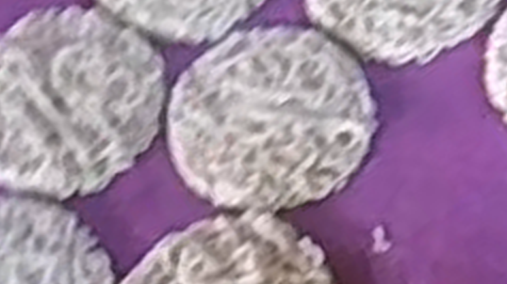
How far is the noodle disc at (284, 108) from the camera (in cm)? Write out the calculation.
Opposite edges: (165, 121), (378, 122)
Actual size ≈ 8.1 cm
Size in pixels = √((378 − 165)² + (122 − 121)²) = 213 px
Focal length ≈ 1320 px
Depth = focal length × actual size / size in pixels = 1320 × 8.1 / 213 = 50.2 cm
